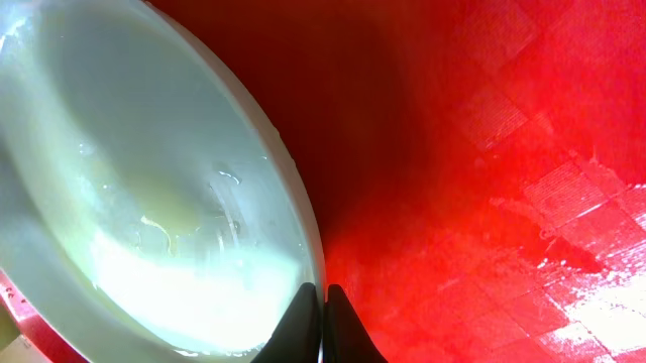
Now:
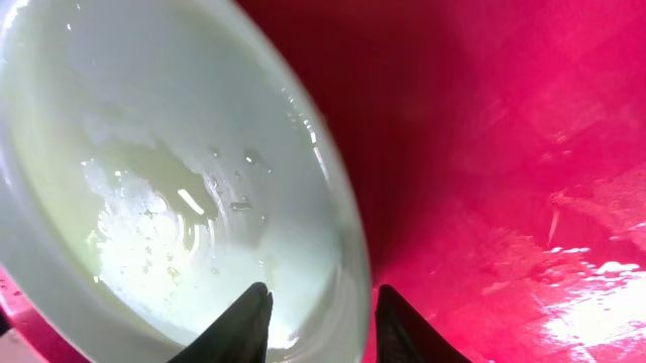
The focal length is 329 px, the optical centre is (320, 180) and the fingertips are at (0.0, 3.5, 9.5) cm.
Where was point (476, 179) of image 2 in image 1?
[420, 185]
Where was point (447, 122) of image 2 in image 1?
[389, 133]
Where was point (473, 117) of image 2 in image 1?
[411, 127]
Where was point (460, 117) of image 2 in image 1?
[400, 128]
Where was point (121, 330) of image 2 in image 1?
[119, 333]
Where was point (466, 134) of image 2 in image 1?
[408, 143]
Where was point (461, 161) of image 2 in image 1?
[405, 168]
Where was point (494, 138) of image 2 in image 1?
[431, 147]
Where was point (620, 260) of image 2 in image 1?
[552, 256]
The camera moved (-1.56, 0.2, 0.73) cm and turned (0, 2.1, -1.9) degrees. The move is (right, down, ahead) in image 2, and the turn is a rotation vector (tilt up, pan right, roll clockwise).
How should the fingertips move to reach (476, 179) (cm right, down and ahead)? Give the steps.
Same point in image 1: (420, 185)
Lens distortion: small
With the camera's turn undone = (420, 185) rotated by (0, -2.1, 1.9) degrees = (407, 188)
Shift in x = 407 − 476 = -69 px
Pixels from centre = 407 − 320 = 87 px
Depth = (focal length × move right − pixels from centre × move ahead) / shift = (329 × (-1.56) − 87 × 0.73) / (-69) = (-513.24 − 63.51) / (-69) = -576.75 / (-69) = 8.4 cm
Right of the camera = (x − centre x) × depth / focal length = (476 − 320) × 8.4 / 329 = 4.0 cm
Down from the camera = (y − centre y) × depth / focal length = (179 − 180) × 8.4 / 329 = 0.0 cm
Offset = (right, down, depth) − fingertips = (4.0, 0.0, 8.4) − (0.0, 3.5, 9.5) = (4.0, -3.5, -1.1) cm
Between the fingers? no
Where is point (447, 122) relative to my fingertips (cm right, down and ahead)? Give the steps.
Same point in image 1: (389, 133)
Lens distortion: small
With the camera's turn undone = (389, 133) rotated by (0, -2.1, 1.9) degrees = (378, 135)
Shift in x = 378 − 447 = -69 px
Pixels from centre = 378 − 320 = 58 px
Depth = (focal length × move right − pixels from centre × move ahead) / shift = (329 × (-1.56) − 58 × 0.73) / (-69) = (-513.24 − 42.34) / (-69) = -555.58 / (-69) = 8.1 cm
Right of the camera = (x − centre x) × depth / focal length = (447 − 320) × 8.1 / 329 = 3.1 cm
Down from the camera = (y − centre y) × depth / focal length = (122 − 180) × 8.1 / 329 = -1.4 cm
Offset = (right, down, depth) − fingertips = (3.1, -1.4, 8.1) − (0.0, 3.5, 9.5) = (3.1, -4.9, -1.4) cm
Between the fingers? no
